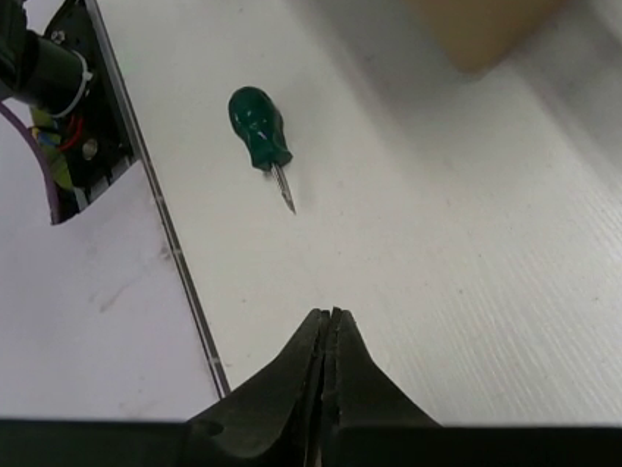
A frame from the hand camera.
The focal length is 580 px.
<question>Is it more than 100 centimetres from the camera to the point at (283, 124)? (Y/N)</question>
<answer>N</answer>
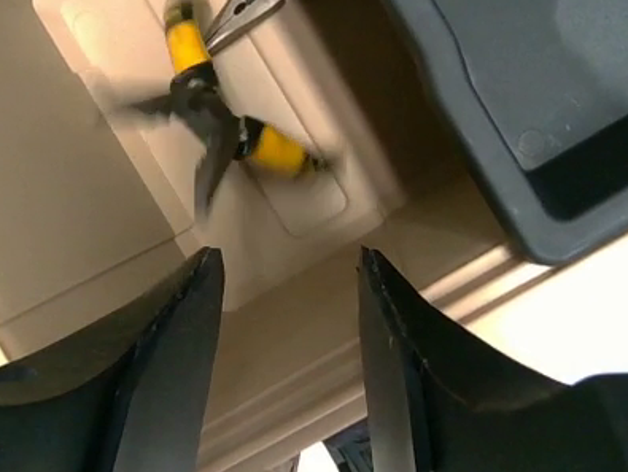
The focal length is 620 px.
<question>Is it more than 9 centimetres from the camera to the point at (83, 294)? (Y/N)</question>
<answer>Y</answer>
